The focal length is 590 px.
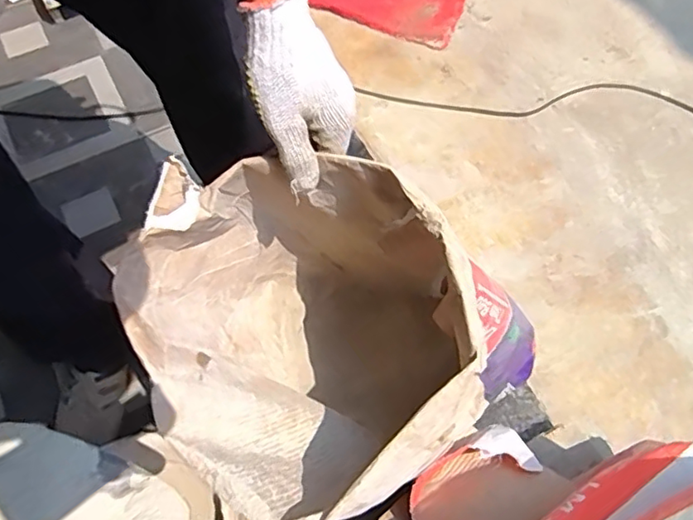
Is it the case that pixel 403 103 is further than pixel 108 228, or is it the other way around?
pixel 403 103

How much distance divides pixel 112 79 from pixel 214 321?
2.577 feet

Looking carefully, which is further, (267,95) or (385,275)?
(385,275)

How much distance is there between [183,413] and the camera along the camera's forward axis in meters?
0.48

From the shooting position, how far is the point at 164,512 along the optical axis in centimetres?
39.2

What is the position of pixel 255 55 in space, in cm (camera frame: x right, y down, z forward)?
(-6.2, -14.4, 42.3)

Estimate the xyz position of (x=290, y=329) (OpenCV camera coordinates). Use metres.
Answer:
(-0.068, 0.088, 0.771)

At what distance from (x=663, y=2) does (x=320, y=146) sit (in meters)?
1.31

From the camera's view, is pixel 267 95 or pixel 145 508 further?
pixel 267 95

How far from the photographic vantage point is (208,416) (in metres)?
0.49

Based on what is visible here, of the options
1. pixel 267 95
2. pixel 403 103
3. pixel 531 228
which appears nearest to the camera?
pixel 267 95

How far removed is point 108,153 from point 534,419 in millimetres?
881

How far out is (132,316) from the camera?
50.0 centimetres

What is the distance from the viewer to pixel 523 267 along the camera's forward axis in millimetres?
1013

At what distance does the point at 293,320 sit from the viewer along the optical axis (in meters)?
0.78

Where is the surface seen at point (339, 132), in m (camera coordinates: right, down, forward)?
(-0.004, -0.099, 0.457)

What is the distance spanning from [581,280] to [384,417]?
0.45 m

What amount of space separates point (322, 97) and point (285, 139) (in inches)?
1.67

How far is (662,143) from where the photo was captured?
3.850 ft

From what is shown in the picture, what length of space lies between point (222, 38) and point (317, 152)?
20.3cm

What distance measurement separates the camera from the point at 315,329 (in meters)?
0.83

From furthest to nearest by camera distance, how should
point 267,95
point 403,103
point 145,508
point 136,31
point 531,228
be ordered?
point 403,103
point 531,228
point 136,31
point 267,95
point 145,508

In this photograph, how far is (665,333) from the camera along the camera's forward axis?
95.1cm
